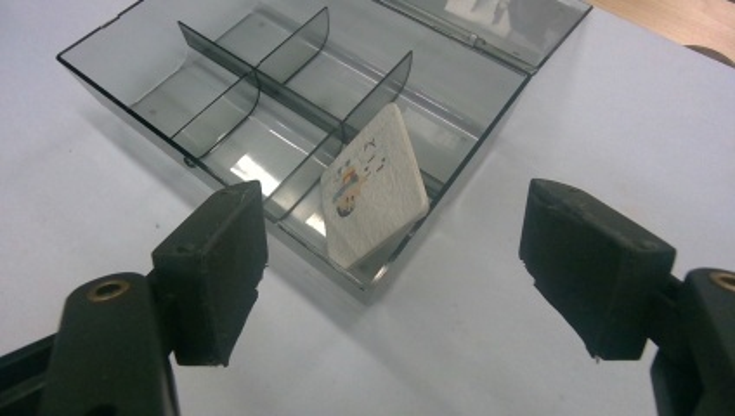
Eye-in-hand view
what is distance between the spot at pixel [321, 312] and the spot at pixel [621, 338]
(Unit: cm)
11.9
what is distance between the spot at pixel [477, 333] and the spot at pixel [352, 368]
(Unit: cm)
5.6
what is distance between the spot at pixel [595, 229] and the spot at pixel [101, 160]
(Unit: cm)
22.9
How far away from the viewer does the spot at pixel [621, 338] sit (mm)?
74
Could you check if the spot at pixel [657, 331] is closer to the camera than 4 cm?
nope
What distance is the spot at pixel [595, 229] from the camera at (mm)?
75
